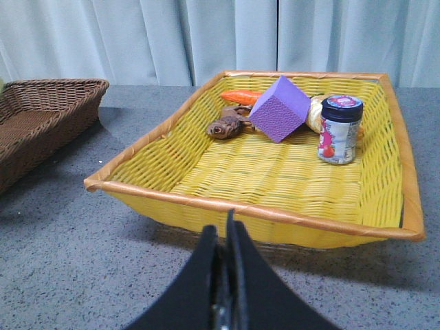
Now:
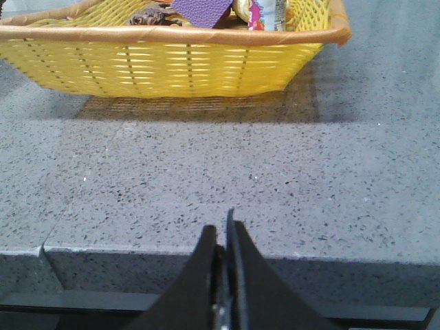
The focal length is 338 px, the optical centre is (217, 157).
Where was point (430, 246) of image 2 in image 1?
out of view
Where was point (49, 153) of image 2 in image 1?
[147, 287]
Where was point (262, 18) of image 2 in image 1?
[333, 145]
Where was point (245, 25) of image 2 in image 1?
[314, 134]
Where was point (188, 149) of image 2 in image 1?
hidden
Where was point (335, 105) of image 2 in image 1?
[404, 263]
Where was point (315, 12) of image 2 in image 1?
[387, 156]
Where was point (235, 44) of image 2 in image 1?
[316, 228]
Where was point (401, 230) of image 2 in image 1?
out of view
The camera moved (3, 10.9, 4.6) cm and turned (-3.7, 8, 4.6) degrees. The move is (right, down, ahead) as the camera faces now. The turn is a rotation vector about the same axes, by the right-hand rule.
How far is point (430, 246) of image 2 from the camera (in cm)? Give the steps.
Same point in image 1: out of view, so can't triangulate
Depth by eye ~ 17.0 cm
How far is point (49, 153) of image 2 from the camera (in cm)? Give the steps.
Same point in image 1: (147, 287)
Lens distortion: small
Corrected for the turn = (147, 287) rotated by (3.7, -8, -4.6) degrees = (108, 274)
Parallax in y = 274 - 153 = 121 px
Pixels from centre = 274 - 157 = 117 px
Depth = (focal length * move down - pixels from centre * move ahead) / parallax = (338 * 10.9 - 117 * 4.6) / 121 = (3684.2 - 538.2) / 121 = 3146 / 121 = 26.0 cm
